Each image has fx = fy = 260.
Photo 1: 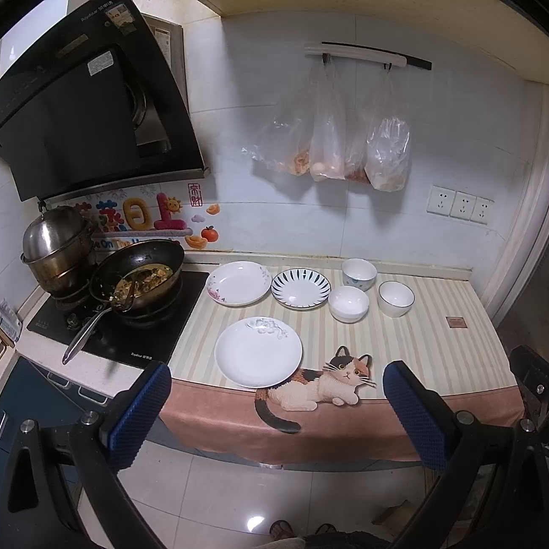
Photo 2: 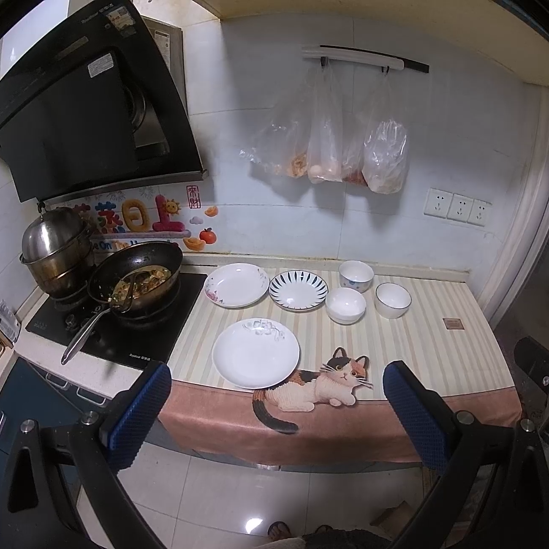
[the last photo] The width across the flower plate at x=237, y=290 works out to 220 mm.
